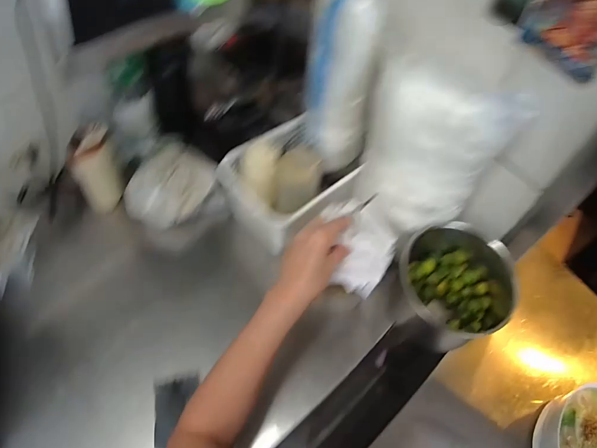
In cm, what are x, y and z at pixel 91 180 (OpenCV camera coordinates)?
(-39.7, -7.6, 60.4)

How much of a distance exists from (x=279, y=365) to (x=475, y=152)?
17.16 inches

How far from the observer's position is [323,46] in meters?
0.485

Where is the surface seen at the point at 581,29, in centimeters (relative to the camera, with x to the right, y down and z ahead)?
(34.0, -25.0, 30.1)

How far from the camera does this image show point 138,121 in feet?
2.262

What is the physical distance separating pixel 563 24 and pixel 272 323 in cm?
51.7

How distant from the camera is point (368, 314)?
64.9 centimetres

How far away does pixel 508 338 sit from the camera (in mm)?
575

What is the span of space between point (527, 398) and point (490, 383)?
85mm

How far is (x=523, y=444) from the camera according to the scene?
432 mm

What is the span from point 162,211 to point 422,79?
45.4cm

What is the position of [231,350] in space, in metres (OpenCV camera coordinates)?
(-0.078, 0.137, 0.379)

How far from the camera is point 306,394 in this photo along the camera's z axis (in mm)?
509

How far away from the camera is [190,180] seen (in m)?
0.636

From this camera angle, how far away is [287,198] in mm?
588

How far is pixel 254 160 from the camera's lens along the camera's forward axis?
1.836 ft
